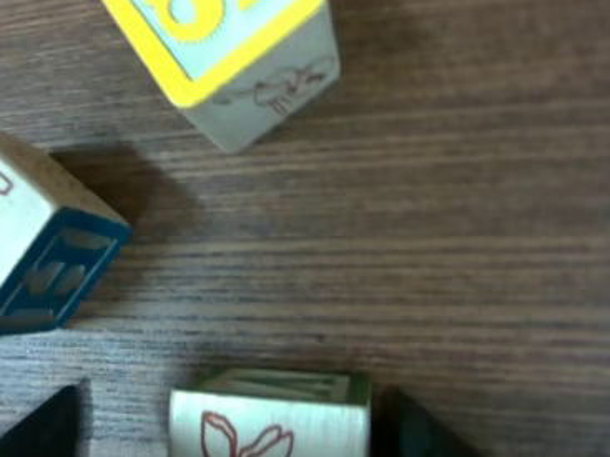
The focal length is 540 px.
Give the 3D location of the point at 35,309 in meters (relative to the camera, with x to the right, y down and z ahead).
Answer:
(-0.053, 0.016, 0.100)

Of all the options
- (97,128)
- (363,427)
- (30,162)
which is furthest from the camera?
(97,128)

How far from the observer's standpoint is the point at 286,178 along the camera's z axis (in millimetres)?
113

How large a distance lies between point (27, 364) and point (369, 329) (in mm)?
76

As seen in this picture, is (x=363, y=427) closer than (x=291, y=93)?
Yes

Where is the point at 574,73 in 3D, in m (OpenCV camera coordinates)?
(0.051, -0.029, 0.108)

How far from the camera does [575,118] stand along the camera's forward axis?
0.107m

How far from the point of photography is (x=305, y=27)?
0.282 ft

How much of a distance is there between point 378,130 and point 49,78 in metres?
0.079

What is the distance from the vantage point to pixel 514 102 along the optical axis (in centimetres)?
10.9

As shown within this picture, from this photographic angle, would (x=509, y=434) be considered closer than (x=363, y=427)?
No

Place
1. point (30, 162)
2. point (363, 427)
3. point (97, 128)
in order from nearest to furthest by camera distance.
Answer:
1. point (363, 427)
2. point (30, 162)
3. point (97, 128)

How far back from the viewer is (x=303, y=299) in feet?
0.360

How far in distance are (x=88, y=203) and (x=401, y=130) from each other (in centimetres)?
6.4

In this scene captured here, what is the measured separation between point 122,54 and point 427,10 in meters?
0.068

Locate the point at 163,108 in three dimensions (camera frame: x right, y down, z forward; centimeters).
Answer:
(-3.2, -2.7, 11.8)

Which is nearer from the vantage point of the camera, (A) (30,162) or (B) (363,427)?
(B) (363,427)

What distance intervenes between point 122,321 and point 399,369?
5.8cm

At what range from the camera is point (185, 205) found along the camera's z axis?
0.378 feet

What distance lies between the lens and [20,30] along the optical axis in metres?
0.126

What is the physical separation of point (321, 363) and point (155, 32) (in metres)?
0.068

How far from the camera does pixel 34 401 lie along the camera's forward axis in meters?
0.115

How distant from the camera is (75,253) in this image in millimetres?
100
